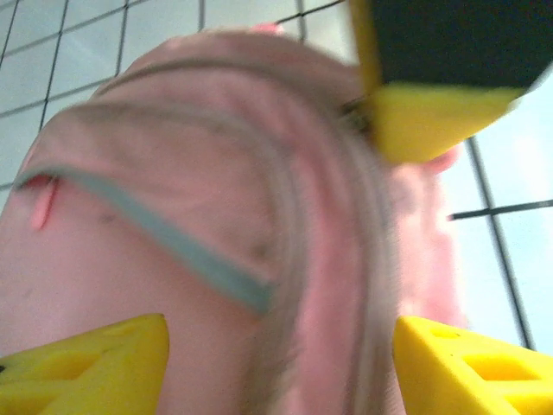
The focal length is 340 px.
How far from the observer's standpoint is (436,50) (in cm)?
7.5

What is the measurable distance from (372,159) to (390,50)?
0.042 m

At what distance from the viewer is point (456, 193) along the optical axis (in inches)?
8.30

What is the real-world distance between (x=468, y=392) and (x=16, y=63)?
1.845ft

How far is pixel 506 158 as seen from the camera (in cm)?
20.8

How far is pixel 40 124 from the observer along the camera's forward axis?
0.376m

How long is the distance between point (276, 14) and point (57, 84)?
266 millimetres

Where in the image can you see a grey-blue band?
(192, 251)

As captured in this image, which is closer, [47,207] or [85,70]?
[47,207]

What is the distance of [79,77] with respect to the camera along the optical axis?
379mm

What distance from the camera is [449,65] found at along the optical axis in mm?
77

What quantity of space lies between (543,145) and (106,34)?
430 mm

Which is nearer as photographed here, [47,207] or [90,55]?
[47,207]

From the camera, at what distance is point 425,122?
92 millimetres

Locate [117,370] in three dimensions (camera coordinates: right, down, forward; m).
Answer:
(-0.029, 0.030, 0.063)

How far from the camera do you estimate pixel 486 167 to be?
21.0cm

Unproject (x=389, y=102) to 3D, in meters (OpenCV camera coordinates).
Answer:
(0.029, -0.027, 0.086)

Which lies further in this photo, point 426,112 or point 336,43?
point 336,43
